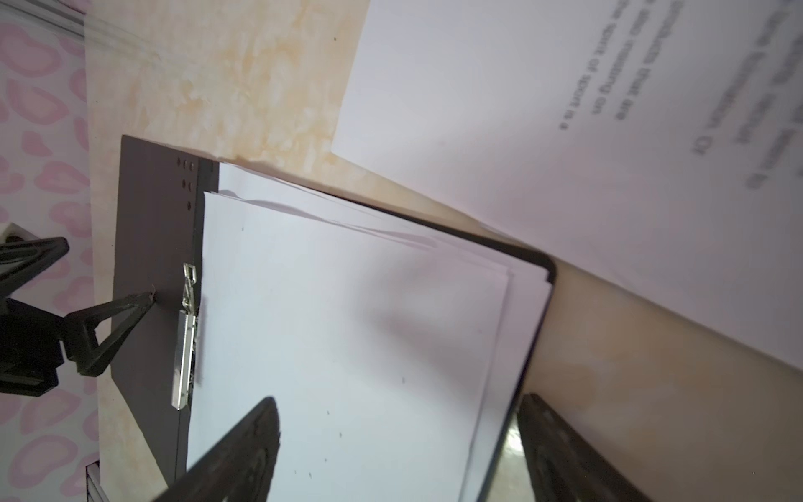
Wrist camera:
Seen from the camera, does reaching the files at (348, 325) from its right put the hand between the clip at (187, 339) and the files at (348, 325)? Return JSON.
Answer:
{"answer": "no"}
With two side-by-side cameras at this spot, which would have the smaller pixel offset between views: the clip at (187, 339) or the files at (348, 325)? Return JSON.
Answer:
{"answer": "the clip"}
Of the two upright gridlines in a rule-of-thirds overlay, which one, right or left, is more distant from the folder at (151, 243)? Return JSON.
Answer:
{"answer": "right"}
If the camera had to face the folder at (151, 243) squarely, which way would it rotate, right or left? Return JSON.
Answer:
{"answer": "left"}
From the camera's view, does the clip at (187, 339) add to the count of things on the gripper's left side? Return JSON.
Answer:
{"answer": "yes"}
Suppose a laser rangefinder on the camera measures both. Which reflection returns sooner, the clip at (187, 339) or the files at (348, 325)? Return JSON.
Answer:
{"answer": "the files"}
